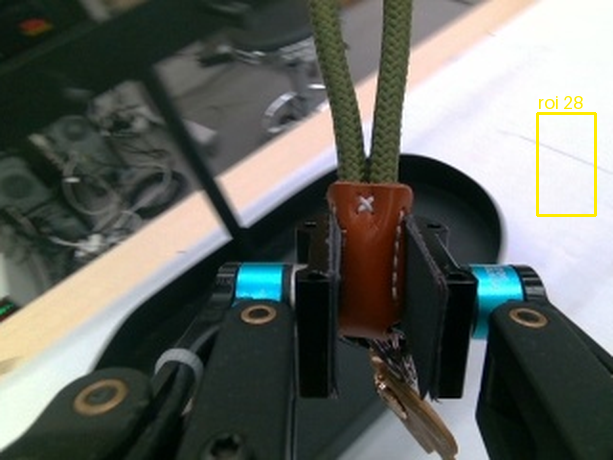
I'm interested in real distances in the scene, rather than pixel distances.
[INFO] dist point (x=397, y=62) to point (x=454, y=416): 8 in
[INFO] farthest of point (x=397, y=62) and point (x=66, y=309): point (x=66, y=309)
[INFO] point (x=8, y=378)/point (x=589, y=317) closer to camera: point (x=589, y=317)
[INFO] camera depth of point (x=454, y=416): 9 in
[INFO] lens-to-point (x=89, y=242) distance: 57 in
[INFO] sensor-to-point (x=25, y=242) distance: 59 in
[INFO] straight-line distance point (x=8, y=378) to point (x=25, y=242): 55 in
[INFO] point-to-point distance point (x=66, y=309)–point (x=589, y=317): 16 in
